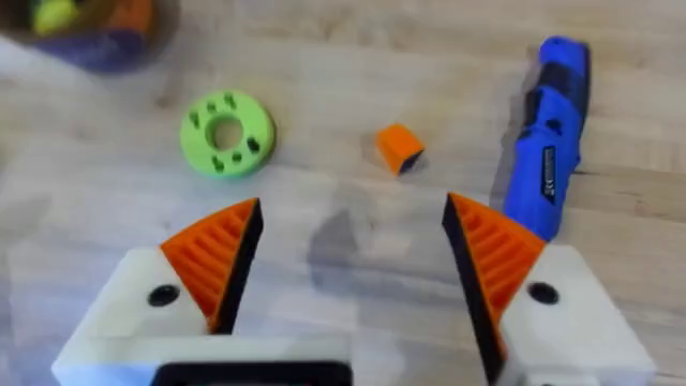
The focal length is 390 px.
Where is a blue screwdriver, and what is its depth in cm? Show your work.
Location: (547, 151)
Opposite edges: (521, 131), (579, 143)
Apparent size = sqrt((579 - 521)**2 + (143 - 131)**2) = 59 px
True size ~ 5.0 cm
Depth = focal length * true size / apparent size = 390 * 5.0 / 59 = 33.1 cm
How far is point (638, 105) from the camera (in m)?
0.379
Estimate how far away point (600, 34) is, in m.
0.390
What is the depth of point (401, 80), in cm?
39.4
